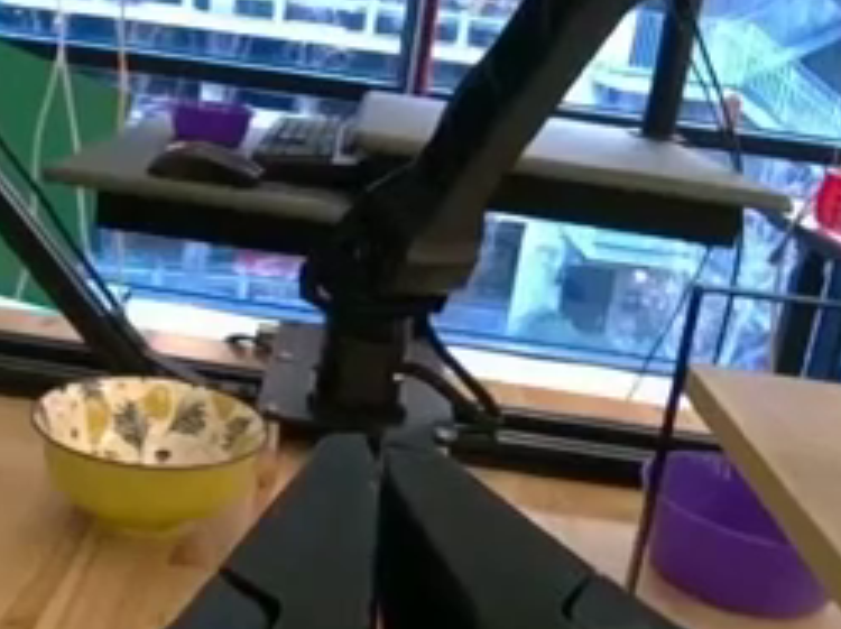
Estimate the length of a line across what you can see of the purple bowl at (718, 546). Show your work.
Real size ≈ 9.4 cm
Edges: (662, 474), (769, 617)
Apparent size = sqrt((769 - 662)^2 + (617 - 474)^2) = 179 px
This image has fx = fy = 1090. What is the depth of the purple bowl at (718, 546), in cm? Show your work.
Distance = focal length * real size / apparent size = 1090 * 9.4 / 179 = 57.2 cm
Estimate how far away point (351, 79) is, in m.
3.420
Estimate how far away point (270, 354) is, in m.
0.794
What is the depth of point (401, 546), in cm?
8.4
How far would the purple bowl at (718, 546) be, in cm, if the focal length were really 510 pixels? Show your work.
Distance = focal length * real size / apparent size = 510 * 9.4 / 179 = 26.8 cm
